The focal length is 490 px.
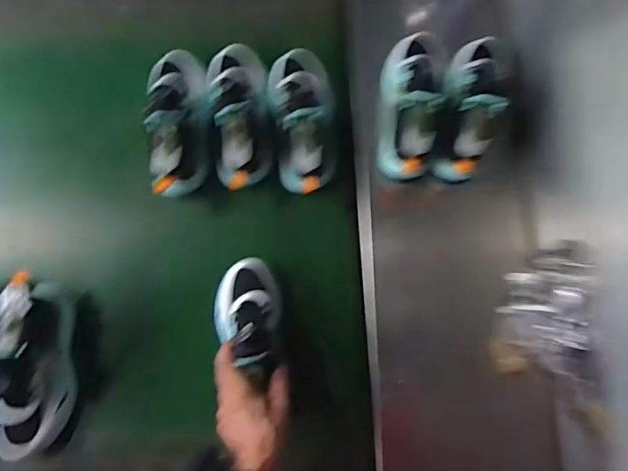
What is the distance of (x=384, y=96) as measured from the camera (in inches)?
28.47

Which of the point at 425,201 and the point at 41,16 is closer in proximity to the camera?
the point at 425,201

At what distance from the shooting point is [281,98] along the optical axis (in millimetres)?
715

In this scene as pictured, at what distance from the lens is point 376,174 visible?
0.728m

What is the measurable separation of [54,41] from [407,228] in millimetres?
667

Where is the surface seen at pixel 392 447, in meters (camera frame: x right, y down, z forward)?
(0.106, 0.284, 0.662)

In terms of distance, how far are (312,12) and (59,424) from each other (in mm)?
755

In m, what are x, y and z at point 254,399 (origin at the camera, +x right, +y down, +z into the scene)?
(-0.070, 0.193, 0.579)

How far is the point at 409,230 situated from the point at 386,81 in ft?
0.722

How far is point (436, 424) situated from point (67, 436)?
51.5cm

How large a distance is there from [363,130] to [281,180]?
0.146 metres

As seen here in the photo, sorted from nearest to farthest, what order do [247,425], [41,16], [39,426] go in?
[247,425]
[39,426]
[41,16]

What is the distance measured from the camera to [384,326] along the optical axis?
692mm

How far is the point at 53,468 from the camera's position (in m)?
0.672

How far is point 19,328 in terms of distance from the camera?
0.626 meters

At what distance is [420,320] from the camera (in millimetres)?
697

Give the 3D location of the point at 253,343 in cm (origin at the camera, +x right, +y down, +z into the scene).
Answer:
(-7.7, 13.8, 62.7)

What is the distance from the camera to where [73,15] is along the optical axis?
813 millimetres

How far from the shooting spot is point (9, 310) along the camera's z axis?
629mm

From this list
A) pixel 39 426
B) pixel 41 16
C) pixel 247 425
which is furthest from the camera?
pixel 41 16

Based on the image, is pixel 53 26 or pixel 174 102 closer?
pixel 174 102

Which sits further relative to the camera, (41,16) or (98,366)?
(41,16)

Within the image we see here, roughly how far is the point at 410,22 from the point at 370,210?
1.245 feet
